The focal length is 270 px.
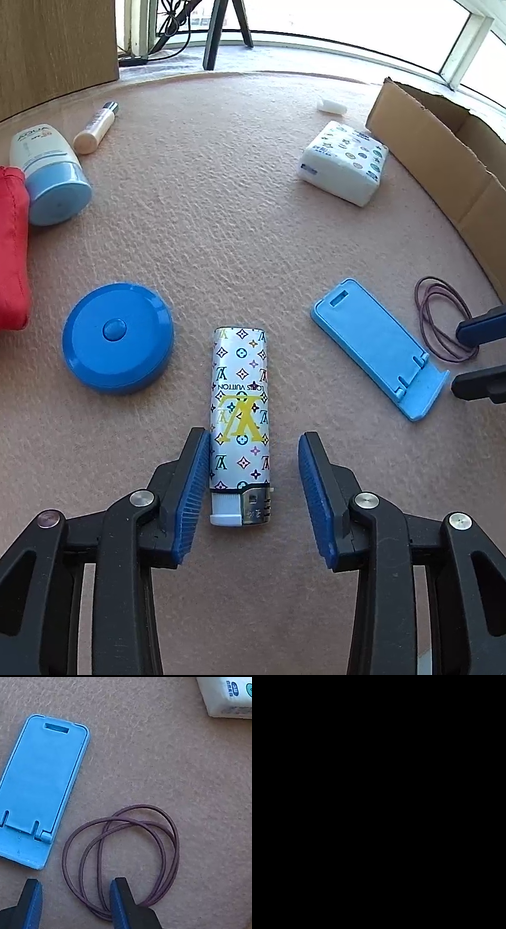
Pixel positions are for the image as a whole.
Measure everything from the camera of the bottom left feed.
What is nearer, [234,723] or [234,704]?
[234,704]

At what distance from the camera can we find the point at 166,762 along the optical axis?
140mm

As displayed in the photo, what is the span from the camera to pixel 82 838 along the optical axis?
12.9cm

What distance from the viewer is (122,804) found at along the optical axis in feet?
0.439

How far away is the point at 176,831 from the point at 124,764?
43 millimetres

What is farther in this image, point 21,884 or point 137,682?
point 137,682

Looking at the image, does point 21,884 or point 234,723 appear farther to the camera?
point 234,723

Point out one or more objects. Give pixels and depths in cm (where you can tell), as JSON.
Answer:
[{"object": "light blue phone stand", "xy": [37, 787], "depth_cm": 12.7}, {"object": "looped purple elastic cord", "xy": [121, 854]}]

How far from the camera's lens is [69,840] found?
5.00 inches

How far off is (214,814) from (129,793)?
47 mm

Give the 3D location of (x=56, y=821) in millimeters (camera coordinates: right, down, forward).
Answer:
(-33, 9, 125)

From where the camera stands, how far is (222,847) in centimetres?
13.4

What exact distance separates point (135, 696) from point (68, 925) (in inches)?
5.12

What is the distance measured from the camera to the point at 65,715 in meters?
0.141

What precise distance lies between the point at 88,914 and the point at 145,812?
0.191 feet

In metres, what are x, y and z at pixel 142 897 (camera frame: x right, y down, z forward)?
(0.009, 0.046, 0.125)

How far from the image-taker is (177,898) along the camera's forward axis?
4.99 inches

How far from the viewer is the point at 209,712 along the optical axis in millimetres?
143
